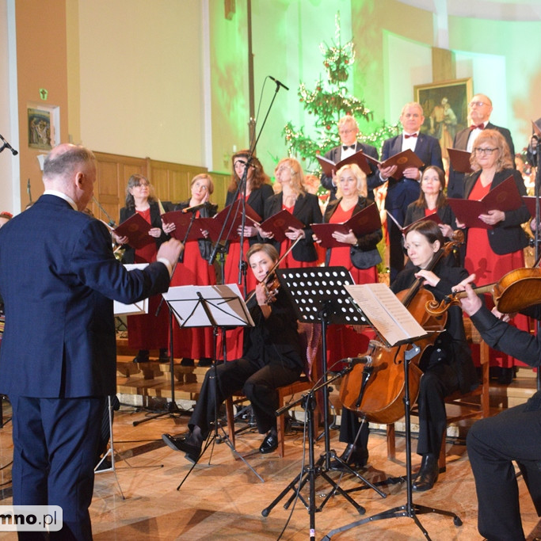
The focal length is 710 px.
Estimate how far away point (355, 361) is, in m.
3.118
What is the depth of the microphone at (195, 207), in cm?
607.8
